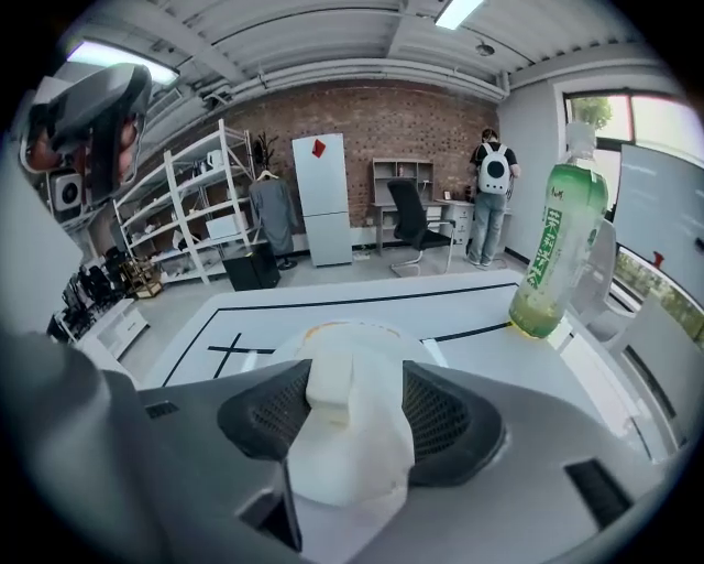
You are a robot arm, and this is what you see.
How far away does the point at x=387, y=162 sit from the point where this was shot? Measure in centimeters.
195.0 cm
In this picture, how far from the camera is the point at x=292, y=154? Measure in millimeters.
1901 mm
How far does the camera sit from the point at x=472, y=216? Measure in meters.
1.901 m
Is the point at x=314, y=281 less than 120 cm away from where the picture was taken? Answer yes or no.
no
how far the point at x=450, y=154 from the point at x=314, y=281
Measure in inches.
106.6 in
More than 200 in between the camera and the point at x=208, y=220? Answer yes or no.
no
